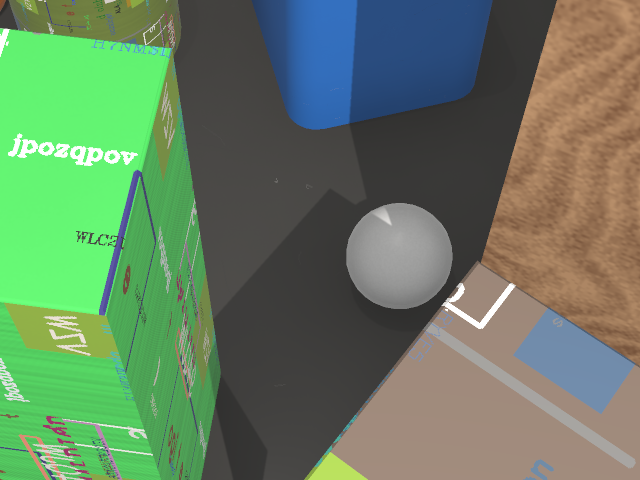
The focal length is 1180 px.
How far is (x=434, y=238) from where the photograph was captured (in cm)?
43.2

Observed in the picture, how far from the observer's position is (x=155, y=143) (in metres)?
0.267

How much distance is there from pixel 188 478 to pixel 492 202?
0.175 meters

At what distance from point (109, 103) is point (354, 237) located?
7.42 inches

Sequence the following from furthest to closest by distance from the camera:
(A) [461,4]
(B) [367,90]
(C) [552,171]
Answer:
(B) [367,90] → (A) [461,4] → (C) [552,171]

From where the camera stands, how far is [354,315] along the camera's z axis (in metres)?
0.457

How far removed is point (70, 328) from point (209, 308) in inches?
5.64

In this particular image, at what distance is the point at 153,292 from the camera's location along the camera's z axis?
0.941 ft

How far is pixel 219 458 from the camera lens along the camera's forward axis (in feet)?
1.404

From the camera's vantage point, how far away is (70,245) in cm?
24.6

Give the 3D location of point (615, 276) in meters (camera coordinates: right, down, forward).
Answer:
(0.070, 0.009, 0.278)

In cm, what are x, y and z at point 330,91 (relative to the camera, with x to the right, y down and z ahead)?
(0.4, -6.0, 47.7)

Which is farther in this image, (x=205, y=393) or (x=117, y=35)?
(x=117, y=35)

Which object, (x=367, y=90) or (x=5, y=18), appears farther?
(x=5, y=18)

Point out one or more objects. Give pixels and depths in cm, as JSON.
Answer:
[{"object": "ball", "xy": [399, 256], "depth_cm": 42.7}]

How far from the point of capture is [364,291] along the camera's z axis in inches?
17.31

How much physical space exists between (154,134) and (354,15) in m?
0.191

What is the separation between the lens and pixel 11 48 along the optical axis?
0.270 m
